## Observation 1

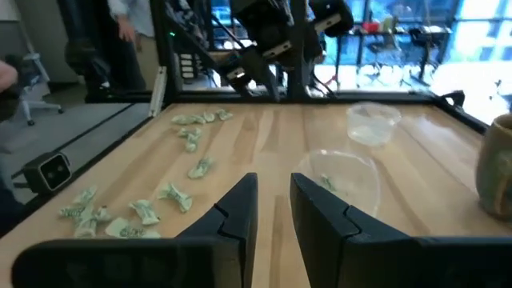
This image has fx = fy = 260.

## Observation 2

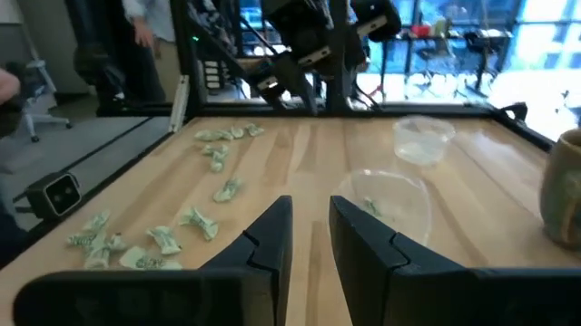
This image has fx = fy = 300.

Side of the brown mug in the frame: right.
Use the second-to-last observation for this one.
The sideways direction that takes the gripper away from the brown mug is left.
